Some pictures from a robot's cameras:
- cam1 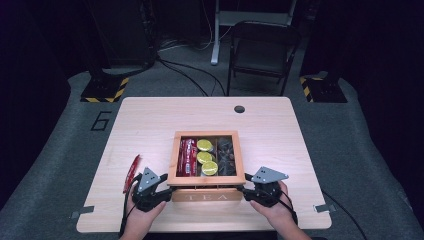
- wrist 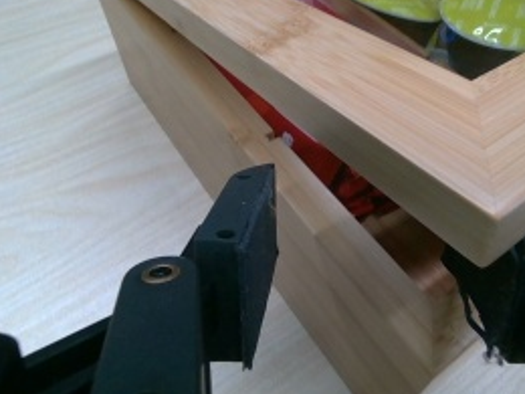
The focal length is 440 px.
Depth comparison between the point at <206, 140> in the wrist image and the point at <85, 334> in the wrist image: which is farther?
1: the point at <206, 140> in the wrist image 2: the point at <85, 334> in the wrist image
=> 1: the point at <206, 140> in the wrist image
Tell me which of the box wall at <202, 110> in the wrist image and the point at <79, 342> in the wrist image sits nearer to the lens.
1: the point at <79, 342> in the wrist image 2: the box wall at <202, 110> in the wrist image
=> 1: the point at <79, 342> in the wrist image
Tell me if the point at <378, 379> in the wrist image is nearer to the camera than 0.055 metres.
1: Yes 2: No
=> 2: No
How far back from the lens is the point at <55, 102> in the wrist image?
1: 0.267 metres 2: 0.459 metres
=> 1: 0.267 metres
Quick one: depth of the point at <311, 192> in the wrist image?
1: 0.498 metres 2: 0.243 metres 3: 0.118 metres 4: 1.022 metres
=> 3: 0.118 metres
